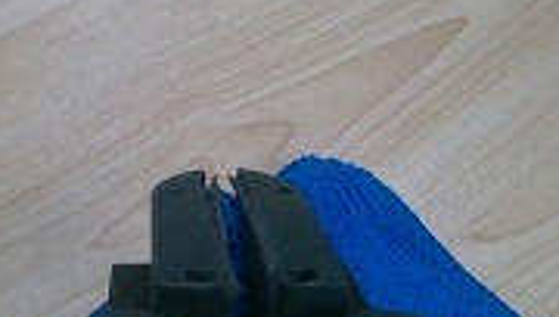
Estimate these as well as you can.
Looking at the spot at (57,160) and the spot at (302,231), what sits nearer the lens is the spot at (302,231).
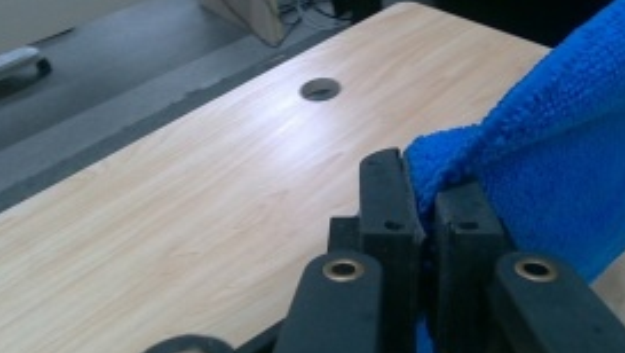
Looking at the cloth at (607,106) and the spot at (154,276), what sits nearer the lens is the cloth at (607,106).
